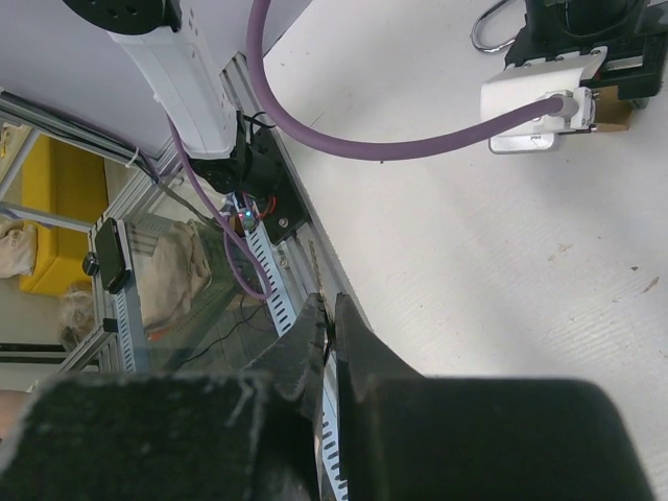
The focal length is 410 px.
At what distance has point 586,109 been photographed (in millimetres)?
226

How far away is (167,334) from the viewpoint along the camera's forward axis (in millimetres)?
955

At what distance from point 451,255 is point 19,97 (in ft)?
2.409

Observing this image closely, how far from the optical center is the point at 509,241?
15.06 inches

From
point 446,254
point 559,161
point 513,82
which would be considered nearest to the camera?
point 513,82

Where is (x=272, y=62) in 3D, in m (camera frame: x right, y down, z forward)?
(-0.105, -0.320, 0.676)

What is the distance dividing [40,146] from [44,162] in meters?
0.197

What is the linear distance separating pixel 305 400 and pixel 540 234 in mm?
378

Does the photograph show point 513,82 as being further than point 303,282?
No

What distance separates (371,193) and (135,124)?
553 mm

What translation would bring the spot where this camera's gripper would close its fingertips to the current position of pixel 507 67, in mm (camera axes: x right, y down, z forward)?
(124, -150, 138)

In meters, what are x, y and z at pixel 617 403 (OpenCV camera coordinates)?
(0.216, 0.115, 0.308)

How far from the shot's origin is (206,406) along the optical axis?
32mm

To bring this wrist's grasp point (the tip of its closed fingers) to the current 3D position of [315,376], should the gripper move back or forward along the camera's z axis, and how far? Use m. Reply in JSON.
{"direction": "back", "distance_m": 0.072}

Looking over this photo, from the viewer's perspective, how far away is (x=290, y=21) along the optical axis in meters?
0.681

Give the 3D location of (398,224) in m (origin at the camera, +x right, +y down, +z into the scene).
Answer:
(0.071, -0.032, 0.461)

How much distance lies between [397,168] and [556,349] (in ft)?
0.835

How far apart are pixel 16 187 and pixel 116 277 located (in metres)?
2.401

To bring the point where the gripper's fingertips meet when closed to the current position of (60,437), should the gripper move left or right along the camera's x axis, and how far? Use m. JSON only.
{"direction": "left", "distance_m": 0.020}

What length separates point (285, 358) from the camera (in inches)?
3.40

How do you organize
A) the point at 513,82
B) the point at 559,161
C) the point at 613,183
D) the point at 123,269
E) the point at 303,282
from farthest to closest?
the point at 123,269 → the point at 303,282 → the point at 559,161 → the point at 613,183 → the point at 513,82

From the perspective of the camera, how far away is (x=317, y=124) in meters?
0.576

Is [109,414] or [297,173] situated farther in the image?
[297,173]

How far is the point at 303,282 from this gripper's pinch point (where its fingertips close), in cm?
38.5

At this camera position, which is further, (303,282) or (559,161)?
(303,282)

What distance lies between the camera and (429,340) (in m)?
0.409

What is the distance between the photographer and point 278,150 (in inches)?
23.56
